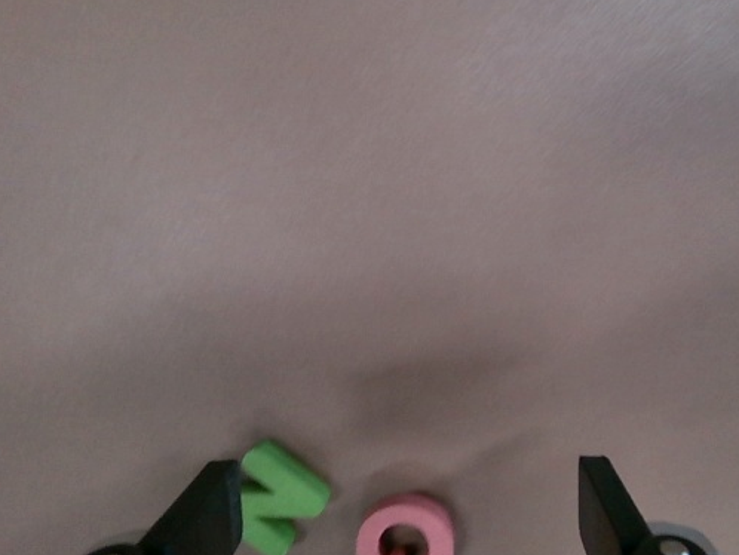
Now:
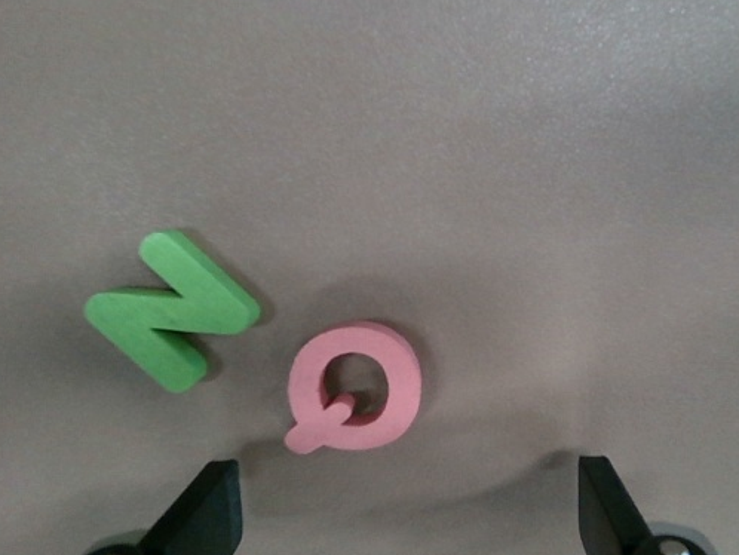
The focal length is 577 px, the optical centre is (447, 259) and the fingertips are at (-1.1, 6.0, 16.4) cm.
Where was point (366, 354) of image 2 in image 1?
[410, 524]
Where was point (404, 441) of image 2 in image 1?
out of view
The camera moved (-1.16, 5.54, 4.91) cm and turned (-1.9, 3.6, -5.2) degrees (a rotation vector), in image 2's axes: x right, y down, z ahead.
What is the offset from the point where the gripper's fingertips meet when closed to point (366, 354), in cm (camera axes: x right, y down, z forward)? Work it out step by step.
In image 1: (410, 524)
Lens distortion: small
Without the rotation = (410, 524) rotated by (1.9, -3.6, 5.2) degrees = (351, 497)
Disparity in y = 497 - 354 = 143 px
Pixels from centre = 497 - 259 = 238 px
Depth = (focal length · move down - pixels from centre · move ahead) / disparity = (577 · 5.54 - 238 · 4.91) / 143 = (3196.58 - 1168.58) / 143 = 2028 / 143 = 14.2 cm
Right of the camera = (x - centre x) · depth / focal length = (366 - 447) · 14.2 / 577 = -2.0 cm
Down from the camera = (y - centre y) · depth / focal length = (354 - 259) · 14.2 / 577 = 2.3 cm
From the fingertips = (right, down, depth) - fingertips = (-2.0, 2.3, 14.2) - (-1.1, 6.0, 16.4) = (-0.9, -3.7, -2.2) cm
Is that point where the fingertips would close? no
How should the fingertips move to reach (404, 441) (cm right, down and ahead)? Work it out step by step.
In image 1: out of view, so can't triangulate
Depth by eye ≈ 15.2 cm
Right of the camera = (x - centre x) · depth / focal length = (404 - 447) · 15.2 / 577 = -1.1 cm
Down from the camera = (y - centre y) · depth / focal length = (441 - 259) · 15.2 / 577 = 4.8 cm
From the fingertips = (right, down, depth) - fingertips = (-1.1, 4.8, 15.2) - (-1.1, 6.0, 16.4) = (0.0, -1.2, -1.2) cm
Is that point where the fingertips would close? maybe
